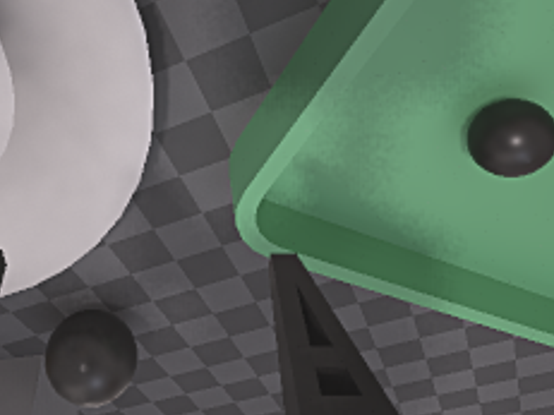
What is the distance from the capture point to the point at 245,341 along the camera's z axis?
11.45 inches

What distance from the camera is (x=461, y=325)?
11.95 inches

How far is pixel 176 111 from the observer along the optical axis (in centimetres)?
18.5

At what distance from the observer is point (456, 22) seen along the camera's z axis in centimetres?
17.7
